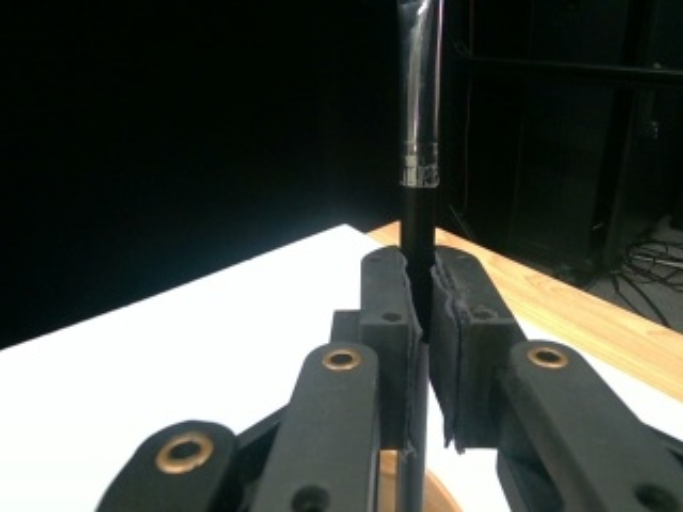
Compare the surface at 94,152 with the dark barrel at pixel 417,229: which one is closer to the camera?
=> dark barrel at pixel 417,229
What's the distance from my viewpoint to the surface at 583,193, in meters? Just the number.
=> 1.374
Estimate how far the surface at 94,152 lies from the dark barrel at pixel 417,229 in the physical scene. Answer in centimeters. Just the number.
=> 57.2
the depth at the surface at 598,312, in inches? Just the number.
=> 15.6
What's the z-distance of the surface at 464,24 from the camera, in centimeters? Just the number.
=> 124.4
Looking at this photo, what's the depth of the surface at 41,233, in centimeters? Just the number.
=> 55.6
